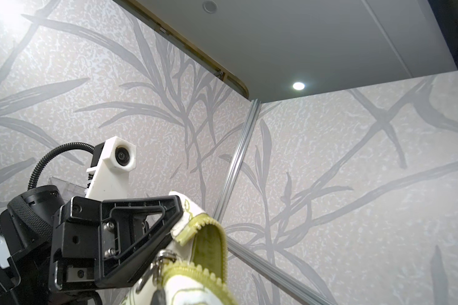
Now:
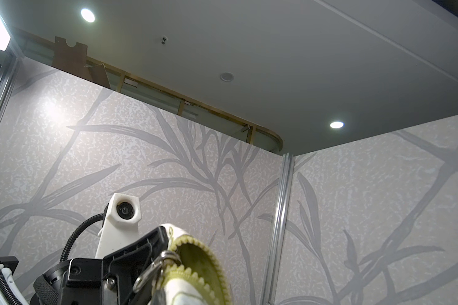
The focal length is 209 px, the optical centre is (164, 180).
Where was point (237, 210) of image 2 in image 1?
[202, 147]
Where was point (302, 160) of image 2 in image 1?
[267, 107]
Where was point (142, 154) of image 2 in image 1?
[114, 71]
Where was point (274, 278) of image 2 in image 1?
[223, 209]
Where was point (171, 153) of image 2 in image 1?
[145, 76]
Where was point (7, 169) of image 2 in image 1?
out of view
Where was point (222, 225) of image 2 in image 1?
[186, 160]
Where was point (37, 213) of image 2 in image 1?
out of view
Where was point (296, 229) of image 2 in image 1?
[249, 170]
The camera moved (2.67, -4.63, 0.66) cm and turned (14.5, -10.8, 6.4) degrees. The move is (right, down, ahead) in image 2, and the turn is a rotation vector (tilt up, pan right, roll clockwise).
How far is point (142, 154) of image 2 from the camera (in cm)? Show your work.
Same point in image 1: (114, 71)
Lens distortion: small, but non-square pixels can throw off triangulation
Depth by eye ≈ 72.5 cm
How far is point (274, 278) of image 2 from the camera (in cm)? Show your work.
Same point in image 1: (223, 209)
Lens distortion: small, but non-square pixels can throw off triangulation
Depth by eye ≈ 76.9 cm
